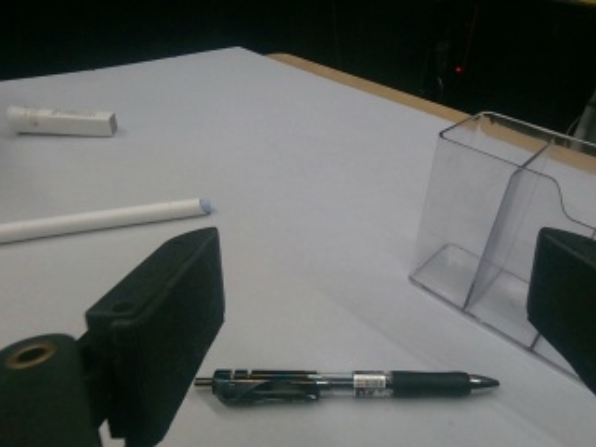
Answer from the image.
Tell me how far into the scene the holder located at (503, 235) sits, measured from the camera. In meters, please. 0.196 m
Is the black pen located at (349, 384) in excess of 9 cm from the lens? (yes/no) yes
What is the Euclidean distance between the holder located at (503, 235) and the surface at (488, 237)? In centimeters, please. 0.9 cm
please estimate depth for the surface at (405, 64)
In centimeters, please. 156.2 cm
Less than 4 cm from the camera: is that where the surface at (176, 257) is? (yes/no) no
